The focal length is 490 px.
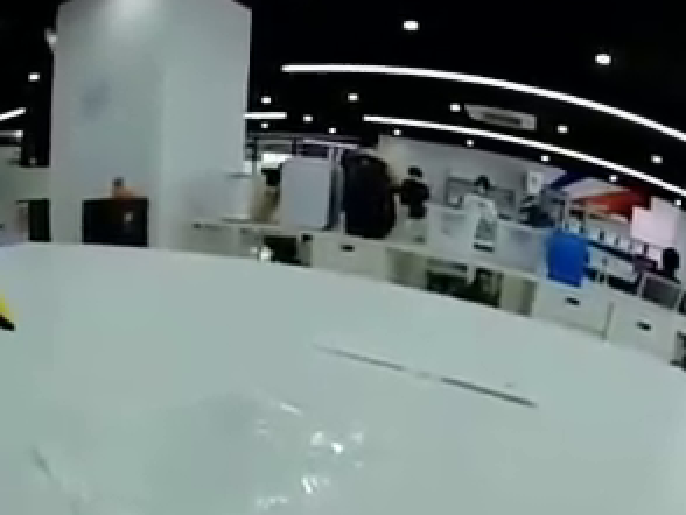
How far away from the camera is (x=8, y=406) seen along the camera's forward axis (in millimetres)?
346

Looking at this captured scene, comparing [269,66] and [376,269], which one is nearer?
[376,269]

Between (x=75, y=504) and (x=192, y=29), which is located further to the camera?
(x=192, y=29)

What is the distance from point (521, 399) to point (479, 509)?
26.9 cm

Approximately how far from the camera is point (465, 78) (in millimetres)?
4544

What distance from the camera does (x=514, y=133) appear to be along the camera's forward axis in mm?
5769

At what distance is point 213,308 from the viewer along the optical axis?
2.504ft

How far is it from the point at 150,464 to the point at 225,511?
7.5 centimetres

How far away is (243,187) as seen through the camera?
2.741 meters

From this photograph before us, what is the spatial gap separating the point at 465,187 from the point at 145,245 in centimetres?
419.8

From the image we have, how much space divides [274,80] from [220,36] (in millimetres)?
2468

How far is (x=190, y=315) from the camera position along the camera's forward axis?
702 millimetres

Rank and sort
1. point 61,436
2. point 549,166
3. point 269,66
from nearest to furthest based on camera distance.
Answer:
1. point 61,436
2. point 269,66
3. point 549,166

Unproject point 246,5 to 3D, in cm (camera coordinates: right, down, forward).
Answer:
(-56.5, -195.5, 335.8)

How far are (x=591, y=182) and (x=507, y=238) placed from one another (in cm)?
435.7

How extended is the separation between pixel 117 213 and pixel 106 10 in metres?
1.443

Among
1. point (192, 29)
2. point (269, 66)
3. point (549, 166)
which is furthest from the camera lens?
point (549, 166)

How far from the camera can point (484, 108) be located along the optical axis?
18.836ft

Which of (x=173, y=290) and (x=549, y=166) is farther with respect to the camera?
(x=549, y=166)

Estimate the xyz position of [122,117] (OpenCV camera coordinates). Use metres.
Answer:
(-1.223, -0.911, 2.679)

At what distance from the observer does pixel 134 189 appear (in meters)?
2.683

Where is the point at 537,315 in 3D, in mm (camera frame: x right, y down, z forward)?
(959, 218, 2288)

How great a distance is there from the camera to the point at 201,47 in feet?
9.402
